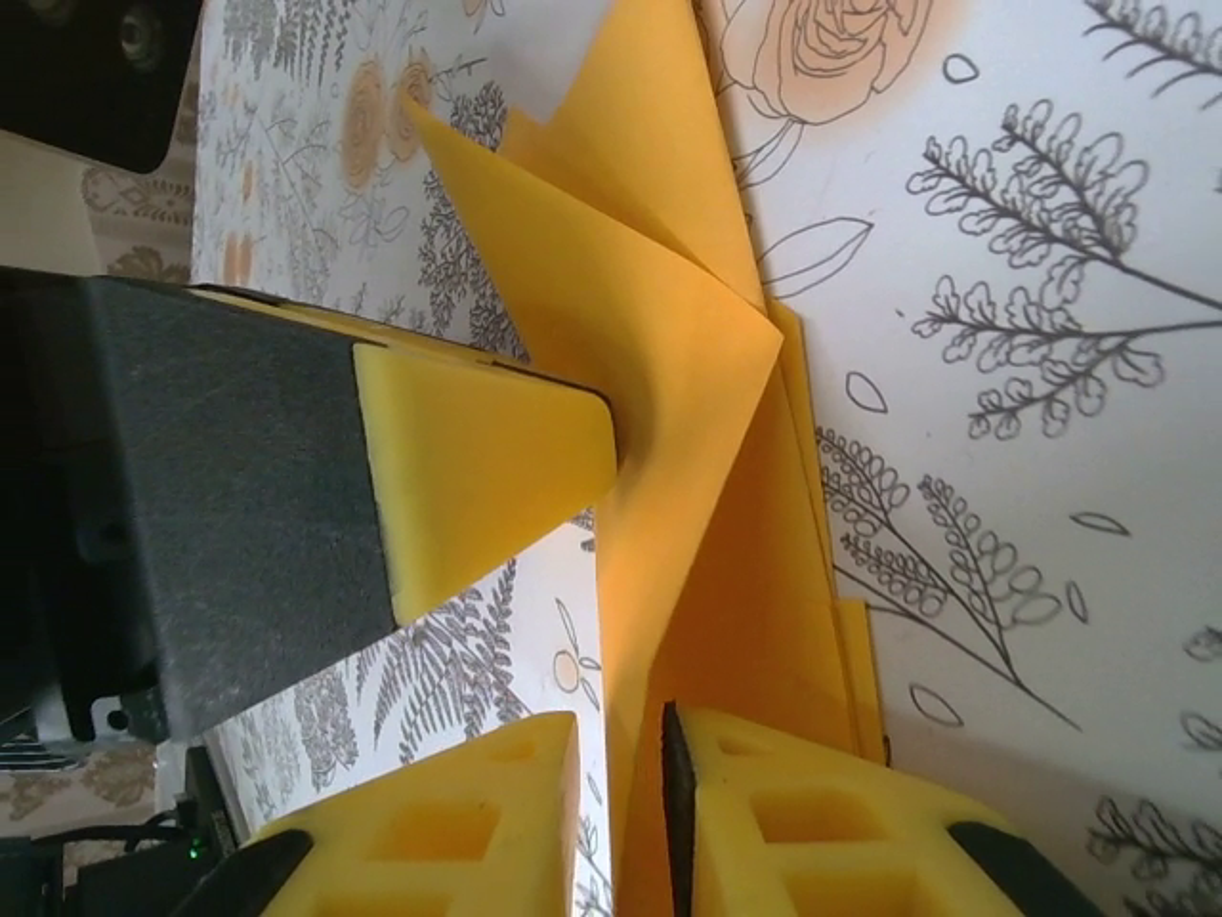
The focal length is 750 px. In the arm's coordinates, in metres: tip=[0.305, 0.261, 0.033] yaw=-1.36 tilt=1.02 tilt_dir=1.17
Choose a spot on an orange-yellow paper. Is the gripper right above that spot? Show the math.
Orange-yellow paper: pixel (604, 220)
Where the gripper would land: (730, 716)
Offset right in the picture ≈ -0.017 m
Offset up in the picture ≈ 0.075 m
Picture right, in the arm's axes = (cos(yaw), sin(yaw)) = (cos(-1.36), sin(-1.36)) = (0.209, -0.978)
Picture up, in the arm's axes = (-sin(yaw), cos(yaw)) = (0.978, 0.209)
Move = offset right × picture right + offset up × picture up = -0.017 × (0.209, -0.978) + 0.075 × (0.978, 0.209) = (0.070, 0.032) m
Target = tip + move = (0.305, 0.261) + (0.070, 0.032) = (0.375, 0.293) m
Distance to move = √(0.070² + 0.032²) = 0.077 m
Lined up (within 0.02 m)? 0.077 ≥ 0.02, so no
